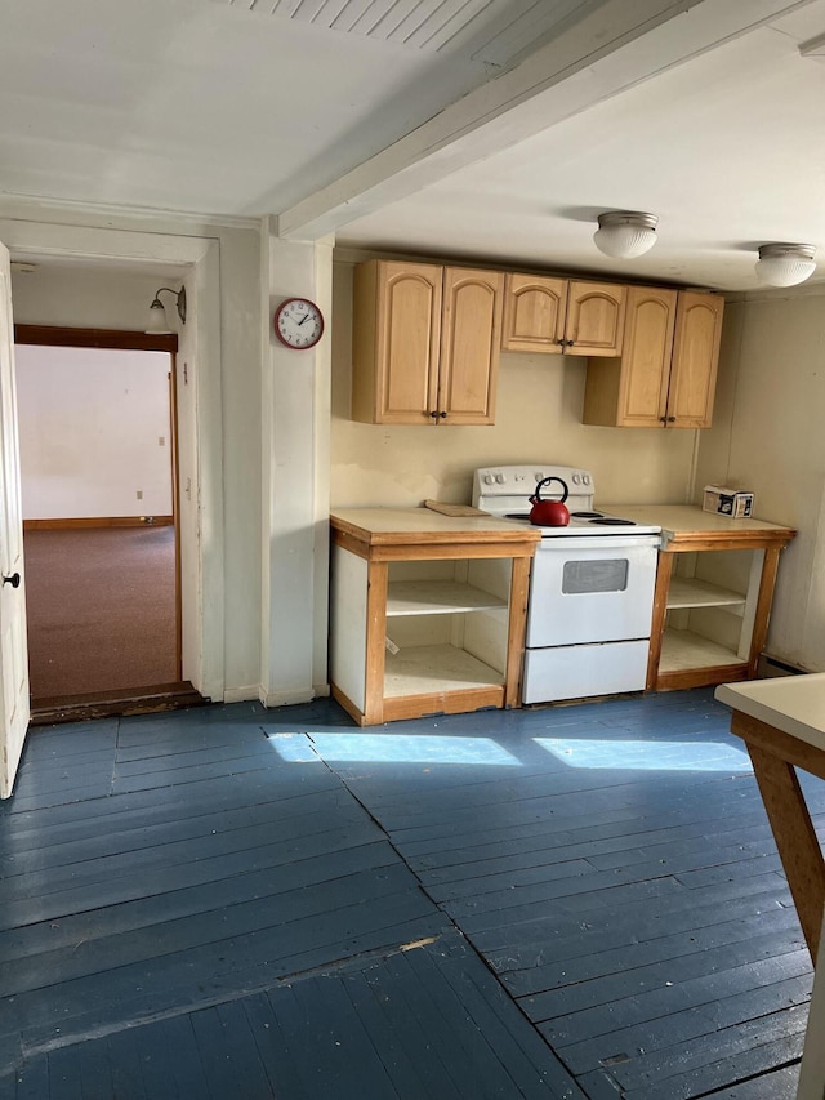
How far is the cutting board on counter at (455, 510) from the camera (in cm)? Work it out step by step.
Edge pixels: (423, 506), (488, 515)
Physical span ≈ 36.2 cm
Span in the image = √((488 - 423)² + (515 - 506)²) = 66 px
Focal length ≈ 820 px
Distance = focal length · physical span / span in the image = 820 · 36.2 / 66 = 449.8 cm
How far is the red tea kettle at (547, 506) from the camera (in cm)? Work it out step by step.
Edge pixels: (549, 476), (549, 527)
Physical span ≈ 26.1 cm
Span in the image = 527 - 476 = 51 px
Distance = focal length · physical span / span in the image = 820 · 26.1 / 51 = 419.6 cm
